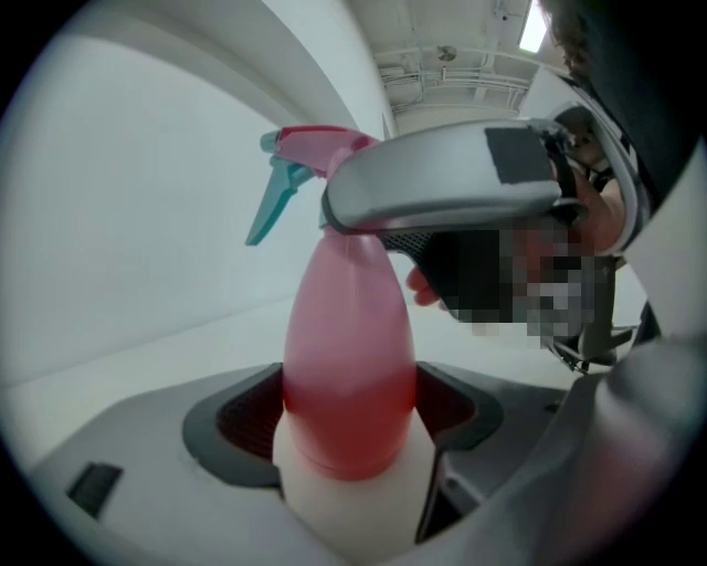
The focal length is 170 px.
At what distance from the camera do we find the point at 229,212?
31.5 cm

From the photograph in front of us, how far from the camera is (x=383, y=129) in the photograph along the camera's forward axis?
1078mm

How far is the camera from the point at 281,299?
497mm

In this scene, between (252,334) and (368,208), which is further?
(252,334)

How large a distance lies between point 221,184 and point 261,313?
0.314 meters

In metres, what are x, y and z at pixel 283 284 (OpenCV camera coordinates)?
(-0.218, 0.005, 0.505)

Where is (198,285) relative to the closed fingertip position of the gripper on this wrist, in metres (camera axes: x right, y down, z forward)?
(-0.321, -0.048, 0.159)

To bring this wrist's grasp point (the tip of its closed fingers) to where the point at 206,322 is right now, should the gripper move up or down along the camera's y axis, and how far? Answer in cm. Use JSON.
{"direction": "down", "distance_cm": 3.0}

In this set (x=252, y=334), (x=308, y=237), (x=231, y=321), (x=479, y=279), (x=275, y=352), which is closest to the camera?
(x=479, y=279)

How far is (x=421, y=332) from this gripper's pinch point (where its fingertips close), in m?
0.197

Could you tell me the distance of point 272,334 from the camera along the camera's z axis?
264 millimetres

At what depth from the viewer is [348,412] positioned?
0.234ft

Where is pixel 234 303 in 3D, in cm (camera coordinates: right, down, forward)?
(-28.2, 4.9, 35.1)

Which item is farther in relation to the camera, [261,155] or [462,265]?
[261,155]

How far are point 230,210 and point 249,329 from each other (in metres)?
0.273

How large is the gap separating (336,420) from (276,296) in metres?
0.465

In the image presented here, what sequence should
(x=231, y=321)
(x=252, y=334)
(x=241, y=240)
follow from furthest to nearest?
(x=241, y=240)
(x=231, y=321)
(x=252, y=334)

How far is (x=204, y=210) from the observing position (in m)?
0.262

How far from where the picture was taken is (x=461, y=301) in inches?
3.54

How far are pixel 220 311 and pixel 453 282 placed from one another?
427mm

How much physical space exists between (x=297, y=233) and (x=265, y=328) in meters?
0.370

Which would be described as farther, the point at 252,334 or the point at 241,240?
the point at 241,240

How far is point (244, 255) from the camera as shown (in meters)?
0.370

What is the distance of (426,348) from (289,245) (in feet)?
1.582

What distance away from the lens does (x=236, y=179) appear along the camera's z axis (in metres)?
0.315

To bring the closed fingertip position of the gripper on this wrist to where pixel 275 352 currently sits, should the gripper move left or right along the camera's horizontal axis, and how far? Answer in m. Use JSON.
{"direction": "left", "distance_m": 0.114}

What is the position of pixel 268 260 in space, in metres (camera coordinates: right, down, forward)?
(-0.237, -0.065, 0.444)
